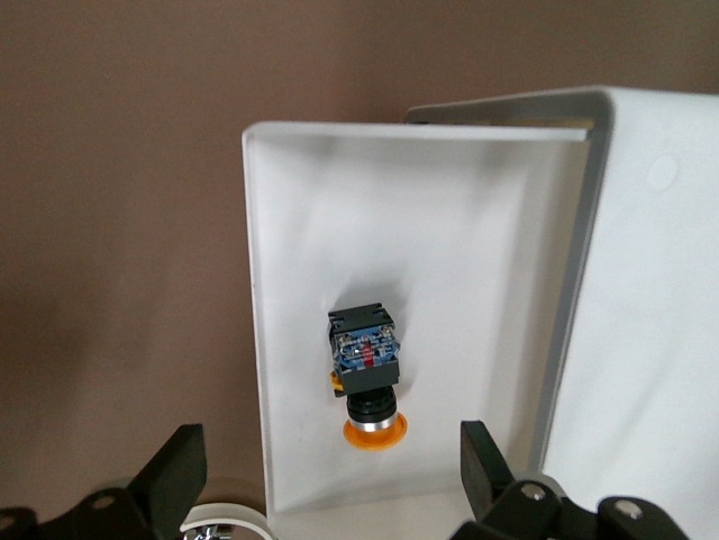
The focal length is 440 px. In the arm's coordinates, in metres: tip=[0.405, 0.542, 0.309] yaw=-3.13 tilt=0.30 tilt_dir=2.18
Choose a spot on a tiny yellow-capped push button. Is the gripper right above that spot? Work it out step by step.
Tiny yellow-capped push button: pixel (364, 377)
Going straight down, the gripper lands at: (314, 323)
Offset right in the picture ≈ 0.021 m
Offset up in the picture ≈ -0.009 m
Picture right, in the arm's axes = (cos(yaw), sin(yaw)) = (cos(-3.13), sin(-3.13)) = (-1.000, -0.012)
Picture up, in the arm's axes = (-sin(yaw), cos(yaw)) = (0.012, -1.000)
Move = offset right · picture right + offset up · picture up = 0.021 · (-1.000, -0.012) + (-0.009) · (0.012, -1.000) = (-0.021, 0.009) m
New position = tip + move = (0.405, 0.542) + (-0.021, 0.009) = (0.384, 0.551) m
Length of the move = √((-0.021)² + 0.009²) = 0.023 m
Lined up (within 0.02 m)? 0.023 ≥ 0.02, so no
